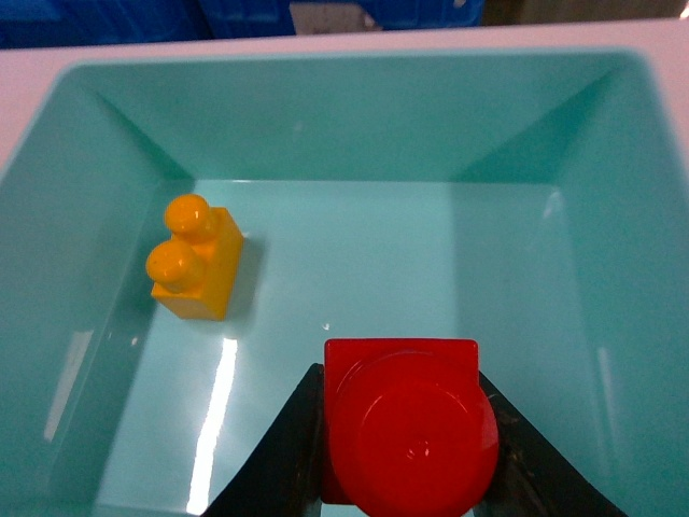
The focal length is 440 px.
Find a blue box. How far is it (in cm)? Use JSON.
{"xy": [97, 140], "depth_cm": 26.4}
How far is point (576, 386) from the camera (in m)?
0.233
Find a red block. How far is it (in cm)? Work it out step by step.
Position in the image: (404, 415)
Edges: (325, 427), (497, 427)
Apparent span = 497 − 325 = 172 px
True span ≈ 2.9 cm
Depth = focal length × true span / apparent span = 440 × 2.9 / 172 = 7.4 cm
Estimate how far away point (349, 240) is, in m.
0.287
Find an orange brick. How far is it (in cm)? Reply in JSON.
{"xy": [196, 259], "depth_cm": 23.7}
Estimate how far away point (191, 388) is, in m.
0.254
